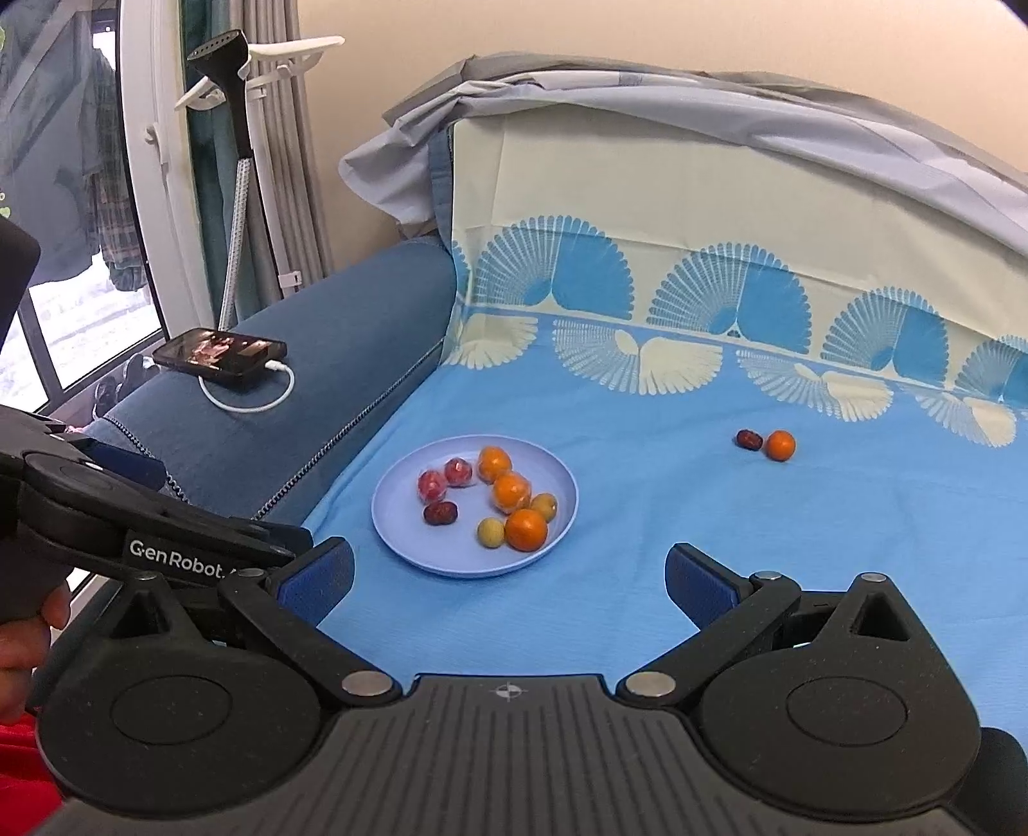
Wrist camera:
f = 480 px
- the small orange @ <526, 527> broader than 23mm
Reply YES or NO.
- YES
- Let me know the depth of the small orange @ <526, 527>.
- about 411mm
